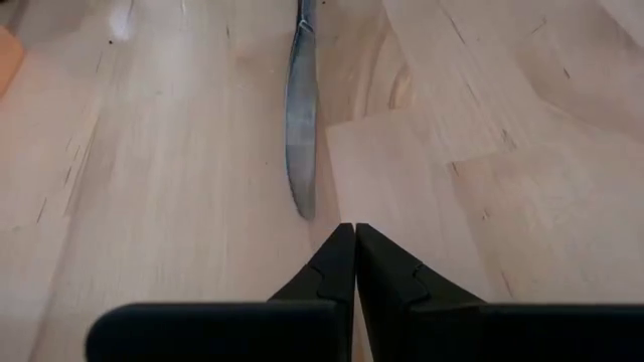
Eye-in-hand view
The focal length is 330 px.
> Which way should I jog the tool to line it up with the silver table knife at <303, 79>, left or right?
Going by the photo, left.
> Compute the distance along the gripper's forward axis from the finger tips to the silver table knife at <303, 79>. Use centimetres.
That'd be 9.2cm.
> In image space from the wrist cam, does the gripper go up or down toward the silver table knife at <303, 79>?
In the picture, up.
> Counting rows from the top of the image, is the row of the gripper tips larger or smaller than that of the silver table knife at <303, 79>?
The row number is larger for the gripper tips.
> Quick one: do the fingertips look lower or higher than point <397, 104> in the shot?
In the shot, the fingertips appear lower than point <397, 104>.
